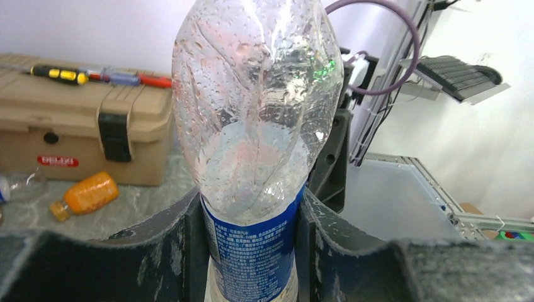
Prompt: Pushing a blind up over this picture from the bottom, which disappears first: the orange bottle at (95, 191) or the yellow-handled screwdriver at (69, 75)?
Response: The orange bottle.

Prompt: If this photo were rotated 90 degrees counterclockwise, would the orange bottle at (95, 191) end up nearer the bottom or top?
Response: Bottom.

